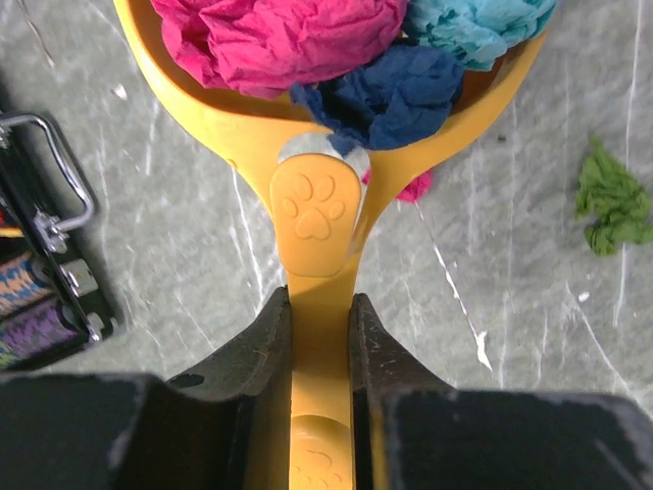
Compute the norm of the vector from the surface at [219, 55] to the surface at [114, 412]. I need it in m.
0.075

Compute the norm of the vector from the surface at [140, 124] to the surface at [340, 93]. I need it in m.
0.328

Compute the norm of the vector from the surface at [327, 57] to the surface at [487, 156]. I need it in m.
0.257

Could you estimate how far the surface at [114, 412] is from the camera (m)?
0.034

Along the viewing direction, how far away is the surface at [140, 124] (m)?
0.371

What's the distance from my viewpoint to the surface at [340, 93] (m)?
0.092

